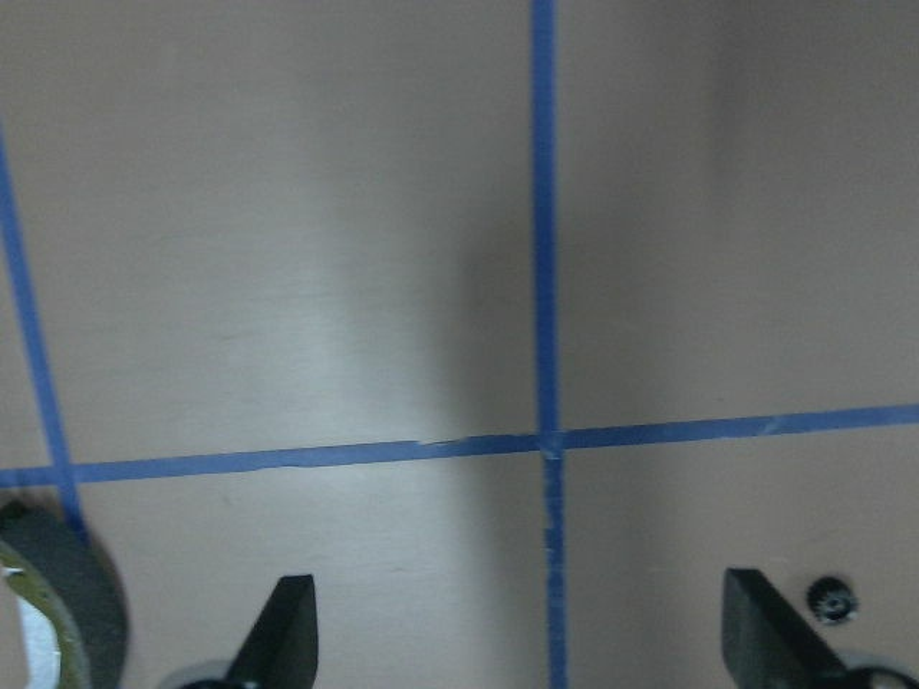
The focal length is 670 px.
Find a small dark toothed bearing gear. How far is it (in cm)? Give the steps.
Pixel: (830, 599)
Edges: (813, 613), (850, 589)
Size in pixels = sqrt((850 - 813)**2 + (613 - 589)**2) = 44 px
True size ~ 2.2 cm
Distance = focal length * true size / size in pixels = 670 * 2.2 / 44 = 33.5 cm
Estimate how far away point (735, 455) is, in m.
0.319
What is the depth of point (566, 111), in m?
0.283
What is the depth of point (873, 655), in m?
0.346
